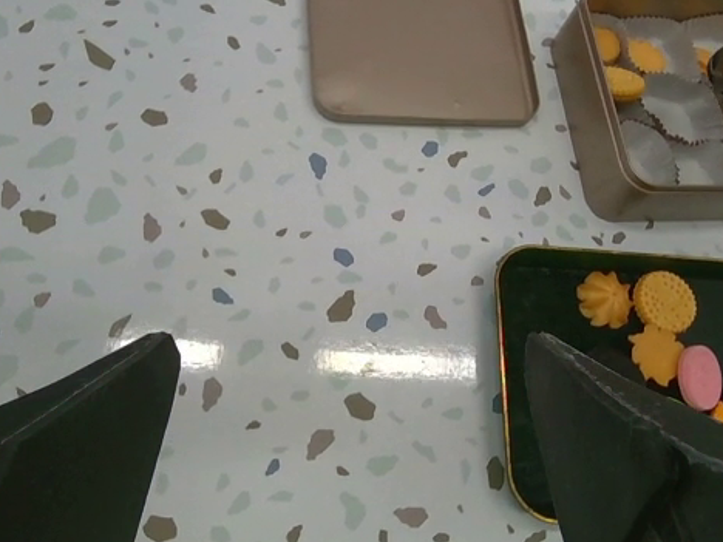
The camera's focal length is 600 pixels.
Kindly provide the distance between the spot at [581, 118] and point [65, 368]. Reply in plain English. Approximately 41.1 centimetres.
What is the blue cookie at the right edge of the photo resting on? The cookie there is pink, not blue; it's on a dark green tray.
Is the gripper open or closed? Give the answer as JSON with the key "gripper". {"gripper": "open"}
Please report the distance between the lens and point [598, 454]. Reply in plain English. About 10.1 centimetres from the camera.
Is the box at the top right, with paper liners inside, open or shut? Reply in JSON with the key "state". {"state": "open"}
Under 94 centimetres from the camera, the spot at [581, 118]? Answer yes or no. Yes.
